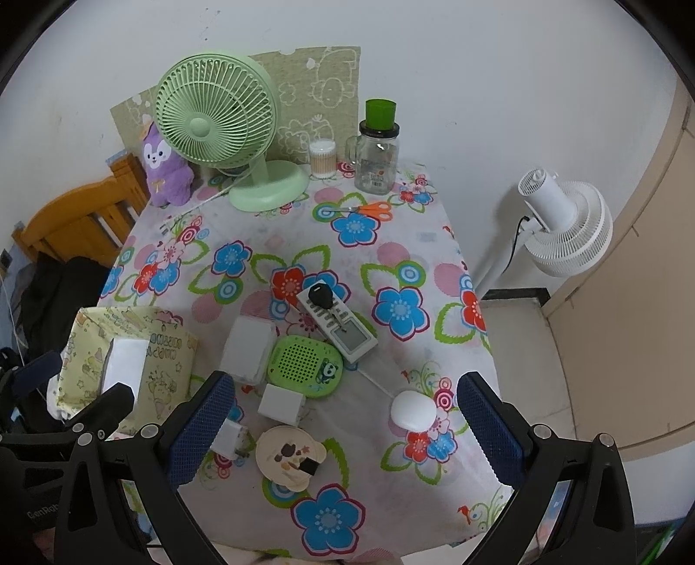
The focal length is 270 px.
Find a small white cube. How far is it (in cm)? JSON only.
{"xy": [280, 404], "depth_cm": 27.9}
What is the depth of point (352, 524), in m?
0.222
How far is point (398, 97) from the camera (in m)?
0.443
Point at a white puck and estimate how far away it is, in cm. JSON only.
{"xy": [413, 411], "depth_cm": 27.9}
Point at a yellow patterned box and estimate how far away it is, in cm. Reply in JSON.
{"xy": [174, 348], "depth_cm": 27.7}
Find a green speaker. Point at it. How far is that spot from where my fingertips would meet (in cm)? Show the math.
Where the fingertips would meet: at (347, 371), depth ≈ 12.9 cm
Green speaker: at (304, 367), depth ≈ 31.9 cm
Ahead = object depth − fingertip depth = 31.9 − 12.9 = 19.0 cm
Right of the fingertips ≈ -5.1 cm
Down from the fingertips ≈ 5.0 cm
Total distance = √(ahead² + right² + down²) = √(19.0² + (-5.1)² + 5.0²) = 20.3 cm
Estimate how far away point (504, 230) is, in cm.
78.0
